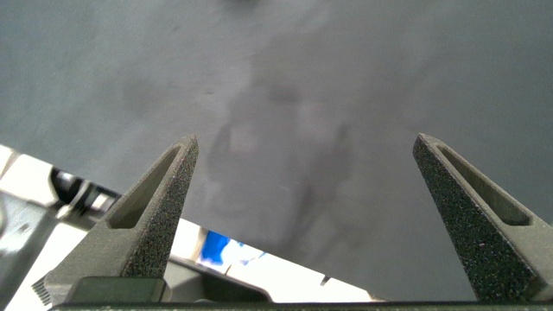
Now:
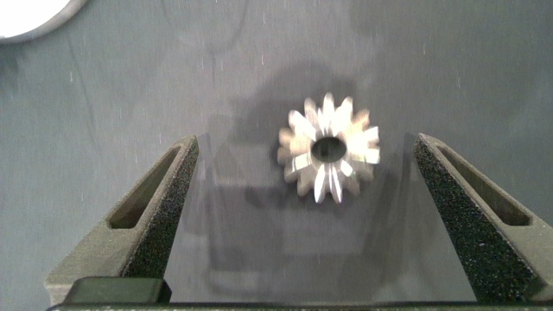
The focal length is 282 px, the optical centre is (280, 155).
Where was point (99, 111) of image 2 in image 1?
out of view
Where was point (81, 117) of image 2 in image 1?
out of view
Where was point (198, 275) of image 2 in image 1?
[175, 80]
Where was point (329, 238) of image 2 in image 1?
[255, 39]
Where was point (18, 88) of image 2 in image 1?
out of view
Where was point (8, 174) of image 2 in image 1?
[32, 22]
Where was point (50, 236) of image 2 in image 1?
[69, 67]
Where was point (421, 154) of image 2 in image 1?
on the gripper
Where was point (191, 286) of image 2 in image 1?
[172, 89]
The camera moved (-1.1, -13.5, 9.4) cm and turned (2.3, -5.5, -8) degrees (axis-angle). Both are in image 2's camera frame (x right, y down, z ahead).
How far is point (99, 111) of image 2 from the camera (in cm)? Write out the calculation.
Same point in image 1: out of view, so can't triangulate
Depth ≈ 14.4 cm
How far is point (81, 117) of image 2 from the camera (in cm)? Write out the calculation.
Same point in image 1: out of view, so can't triangulate
Depth ≈ 14.6 cm
